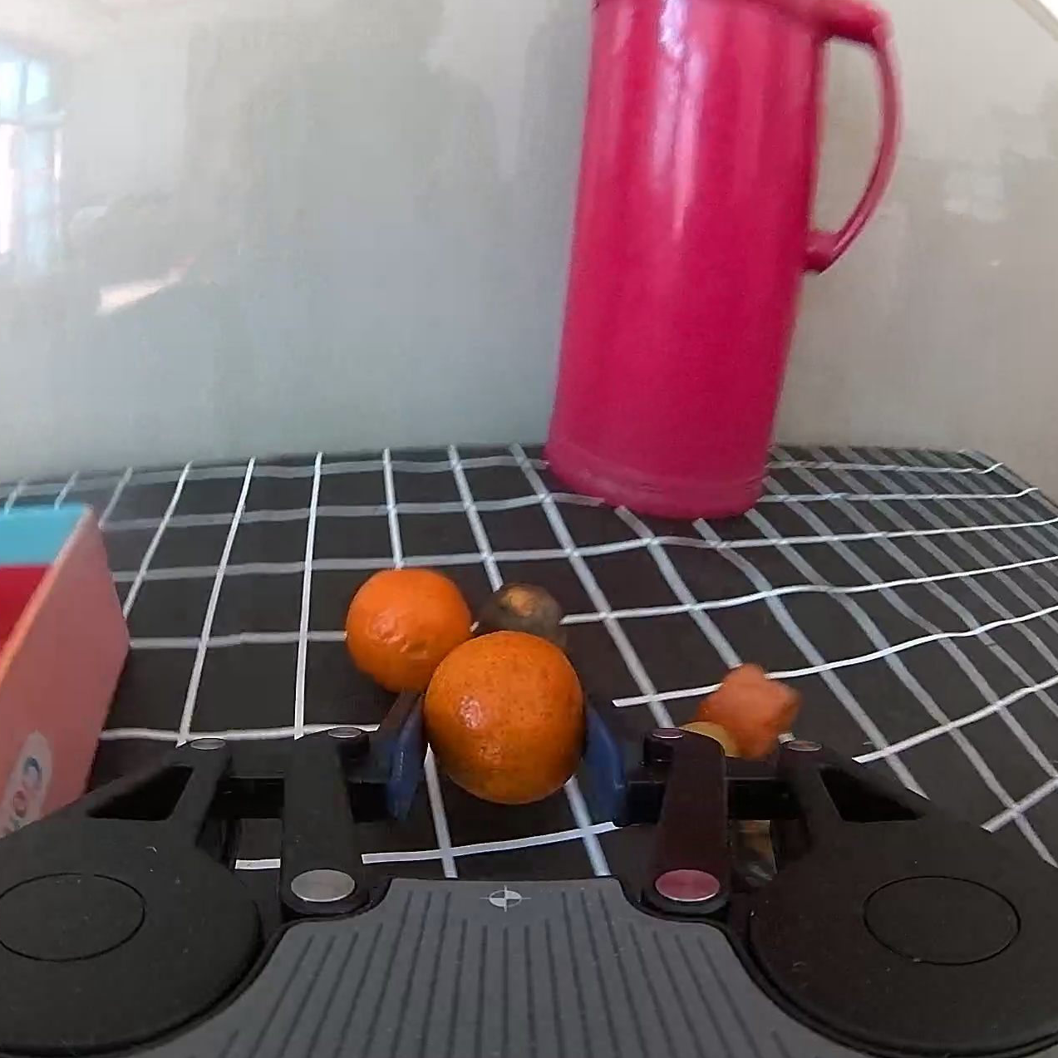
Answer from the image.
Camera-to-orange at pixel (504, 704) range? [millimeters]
124
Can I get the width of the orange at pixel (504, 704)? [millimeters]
34
